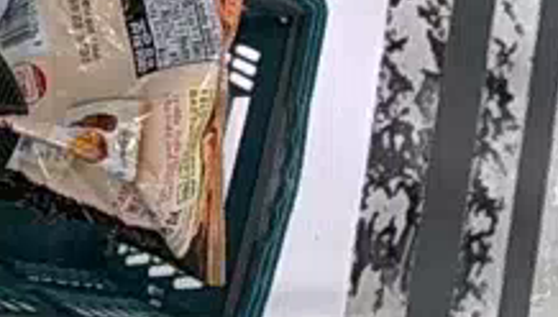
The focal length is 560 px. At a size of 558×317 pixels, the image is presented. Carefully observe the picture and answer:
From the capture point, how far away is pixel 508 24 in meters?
2.487

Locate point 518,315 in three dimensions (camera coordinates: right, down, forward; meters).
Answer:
(1.087, 0.724, 2.840)

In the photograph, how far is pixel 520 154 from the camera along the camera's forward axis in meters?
2.695

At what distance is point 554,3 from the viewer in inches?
109.80

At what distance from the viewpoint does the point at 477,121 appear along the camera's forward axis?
2384mm

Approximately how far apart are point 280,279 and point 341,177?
125 mm

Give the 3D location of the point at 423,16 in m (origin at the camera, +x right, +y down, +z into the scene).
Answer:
(0.502, -0.508, 2.038)

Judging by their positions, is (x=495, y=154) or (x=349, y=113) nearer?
(x=349, y=113)

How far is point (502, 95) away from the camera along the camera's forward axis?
2514mm

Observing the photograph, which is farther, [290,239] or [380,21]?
[380,21]

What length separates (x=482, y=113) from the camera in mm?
2401

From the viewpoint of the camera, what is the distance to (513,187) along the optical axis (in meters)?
2.672

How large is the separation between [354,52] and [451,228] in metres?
1.871

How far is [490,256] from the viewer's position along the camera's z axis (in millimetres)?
2580

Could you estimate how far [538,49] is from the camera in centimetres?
271.9

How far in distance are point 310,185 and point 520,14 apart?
2339 millimetres

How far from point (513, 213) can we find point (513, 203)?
0.156ft

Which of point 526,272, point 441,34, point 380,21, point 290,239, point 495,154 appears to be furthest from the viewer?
point 526,272

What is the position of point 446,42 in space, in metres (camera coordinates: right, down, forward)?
(0.612, -0.439, 2.162)

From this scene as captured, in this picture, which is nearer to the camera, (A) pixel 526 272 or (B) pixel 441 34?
(B) pixel 441 34

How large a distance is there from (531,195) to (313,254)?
2498 millimetres

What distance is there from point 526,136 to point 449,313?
902 millimetres

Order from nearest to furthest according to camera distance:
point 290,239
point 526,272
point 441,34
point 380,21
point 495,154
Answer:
point 290,239, point 380,21, point 441,34, point 495,154, point 526,272
